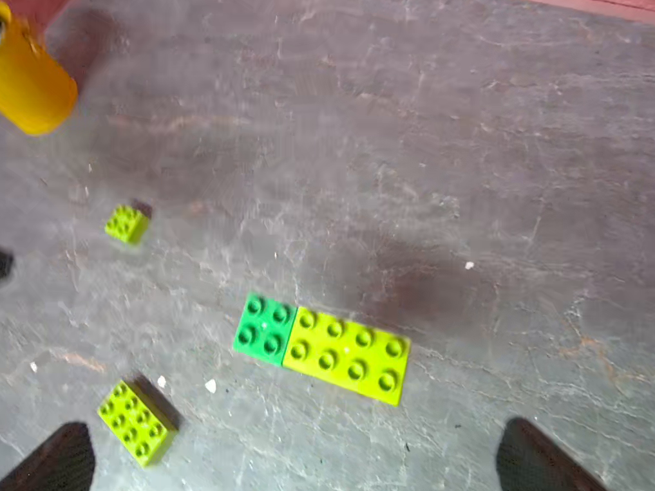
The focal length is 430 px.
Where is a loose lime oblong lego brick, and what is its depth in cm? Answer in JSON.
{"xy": [138, 422], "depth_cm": 36.0}
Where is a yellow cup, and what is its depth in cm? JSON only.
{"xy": [11, 85], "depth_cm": 49.9}
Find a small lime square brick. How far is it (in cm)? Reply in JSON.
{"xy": [126, 224], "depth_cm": 44.7}
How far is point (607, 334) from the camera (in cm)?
32.1
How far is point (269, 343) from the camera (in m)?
0.24
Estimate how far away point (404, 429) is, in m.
0.33
